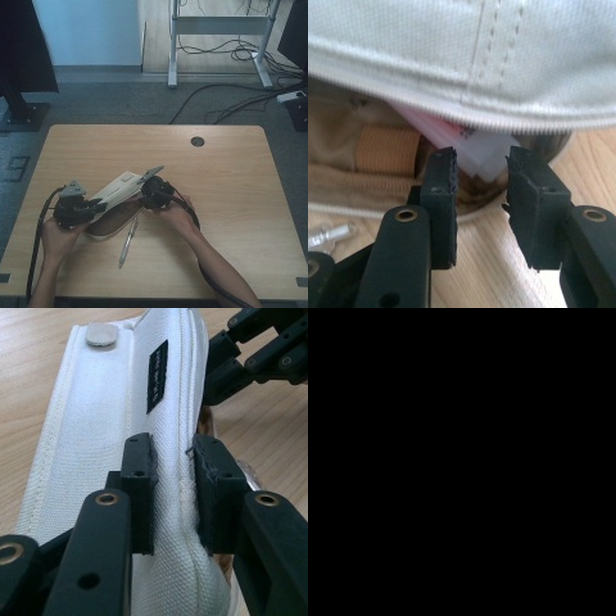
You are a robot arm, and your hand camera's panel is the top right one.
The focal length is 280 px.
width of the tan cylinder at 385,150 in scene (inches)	0.7
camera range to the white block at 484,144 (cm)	10.3
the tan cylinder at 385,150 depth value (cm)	10.0
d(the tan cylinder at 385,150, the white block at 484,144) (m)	0.036
